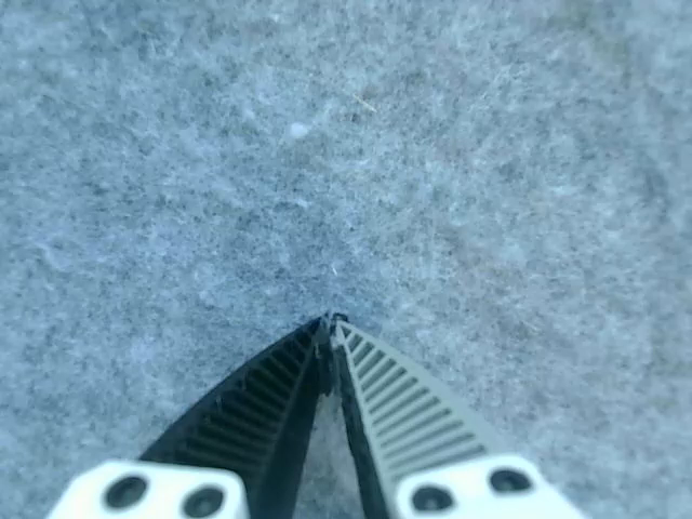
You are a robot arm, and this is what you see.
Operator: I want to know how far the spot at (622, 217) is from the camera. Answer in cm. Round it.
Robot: Relative to the camera, the spot at (622, 217) sits at a depth of 16 cm.
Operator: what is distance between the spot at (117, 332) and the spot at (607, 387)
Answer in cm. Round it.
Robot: The distance separating the spot at (117, 332) and the spot at (607, 387) is roughly 17 cm.
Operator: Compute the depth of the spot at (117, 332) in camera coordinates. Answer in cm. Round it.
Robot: The distance from the camera to the spot at (117, 332) is 17 cm.
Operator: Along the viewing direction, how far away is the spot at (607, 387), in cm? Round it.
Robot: Along the camera's viewing axis, the spot at (607, 387) is 16 cm out.
